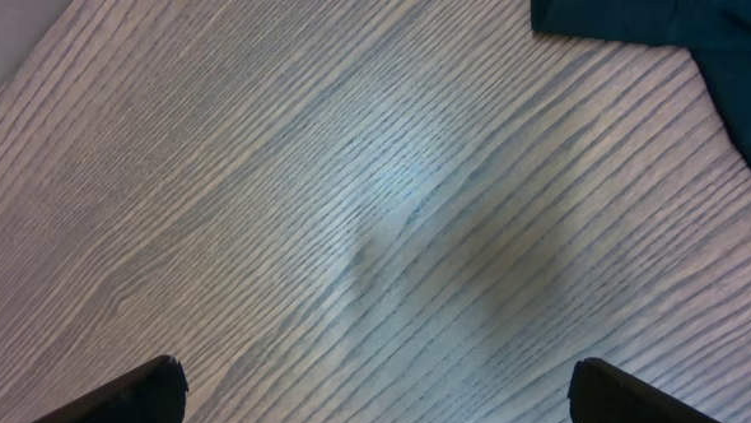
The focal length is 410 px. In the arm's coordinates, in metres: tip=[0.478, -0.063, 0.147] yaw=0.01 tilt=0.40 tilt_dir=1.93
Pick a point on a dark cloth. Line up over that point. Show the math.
Dark cloth: pixel (732, 31)
Where the gripper would land: (414, 272)
Error right in the image ≈ 0.160 m
Error up in the image ≈ 0.128 m
Image right, in the arm's axes = (cos(yaw), sin(yaw)) = (cos(0.01), sin(0.01)) = (1.000, 0.010)
Image up, in the arm's axes = (-sin(yaw), cos(yaw)) = (-0.010, 1.000)
Move = error right × image right + error up × image up = 0.160 × (1.000, 0.010) + 0.128 × (-0.010, 1.000) = (0.159, 0.130) m
New position = tip + move = (0.478, -0.063) + (0.159, 0.130) = (0.637, 0.067) m
Distance to move = √(0.159² + 0.130²) = 0.205 m
Lined up to begin with (within 0.02 m)? 0.205 ≥ 0.02, so no
